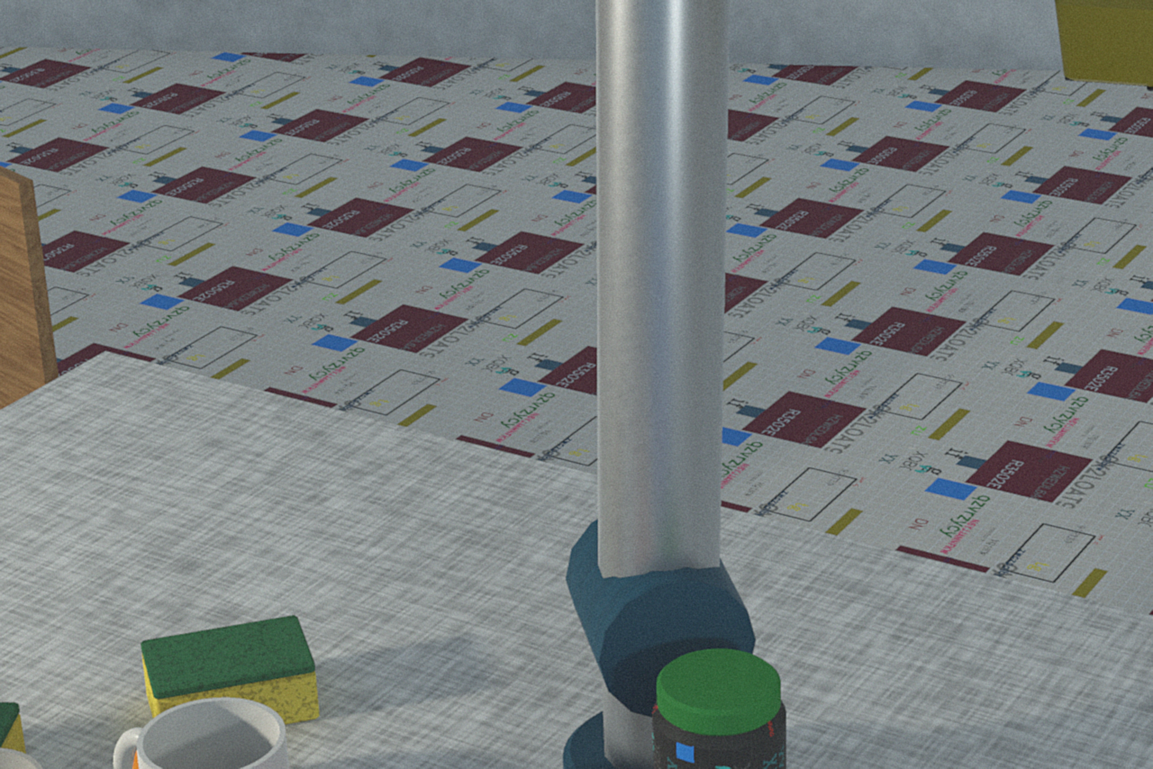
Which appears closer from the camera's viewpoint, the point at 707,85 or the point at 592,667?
the point at 707,85

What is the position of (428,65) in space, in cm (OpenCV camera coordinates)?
(-25.8, -55.7, 466.0)

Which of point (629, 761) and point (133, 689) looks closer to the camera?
point (629, 761)

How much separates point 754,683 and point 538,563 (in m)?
0.414

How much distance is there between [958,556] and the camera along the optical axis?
301.5 cm

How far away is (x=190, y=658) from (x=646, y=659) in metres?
0.313

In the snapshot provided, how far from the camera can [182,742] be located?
138.0cm

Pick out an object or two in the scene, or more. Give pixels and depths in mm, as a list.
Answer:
- jar (719,713): 1292 mm

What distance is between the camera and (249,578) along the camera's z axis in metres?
1.706

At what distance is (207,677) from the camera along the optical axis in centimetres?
152.6

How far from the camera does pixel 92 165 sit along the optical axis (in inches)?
167.97

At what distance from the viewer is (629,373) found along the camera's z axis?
132.5 cm

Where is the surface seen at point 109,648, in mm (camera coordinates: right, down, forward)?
(-285, 162, 1633)

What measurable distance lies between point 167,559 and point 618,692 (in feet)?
1.509

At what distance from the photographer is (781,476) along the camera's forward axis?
3.207 metres

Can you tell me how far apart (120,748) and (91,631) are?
27.4 cm

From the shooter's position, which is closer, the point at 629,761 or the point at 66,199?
the point at 629,761

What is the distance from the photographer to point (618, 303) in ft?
4.306
